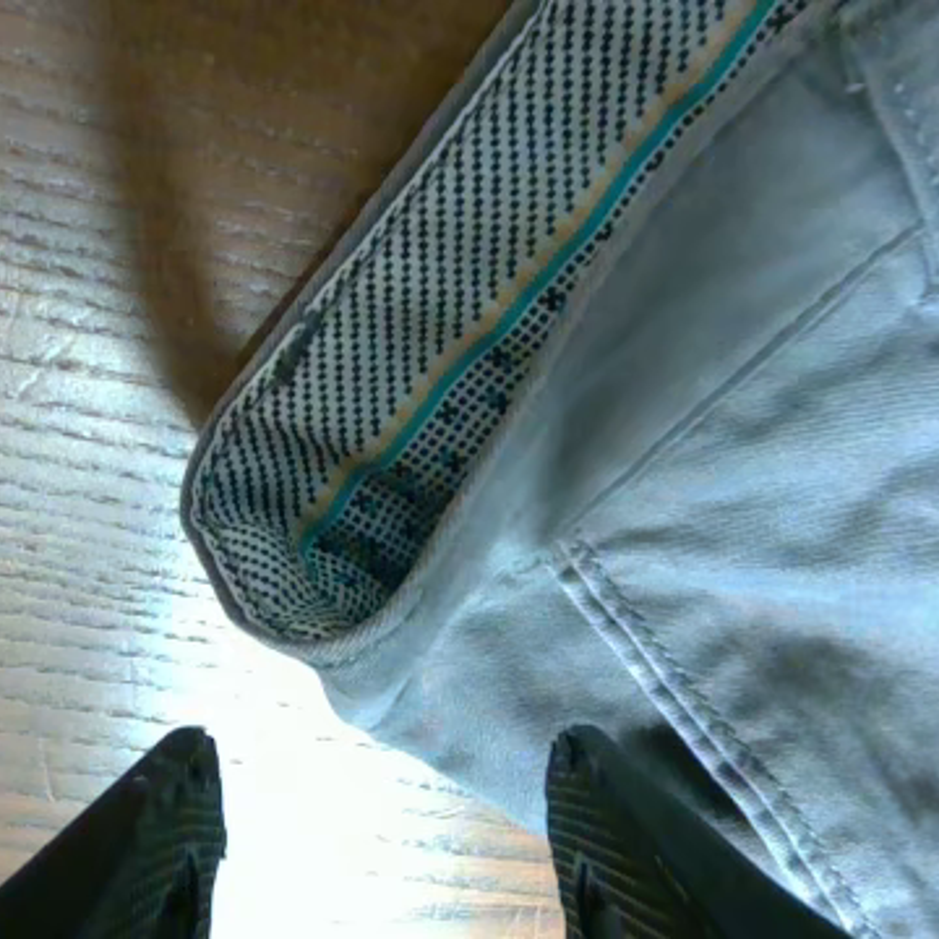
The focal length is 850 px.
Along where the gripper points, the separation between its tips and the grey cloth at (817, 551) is 4.2 centimeters.
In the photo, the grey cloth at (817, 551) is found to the right of the gripper.
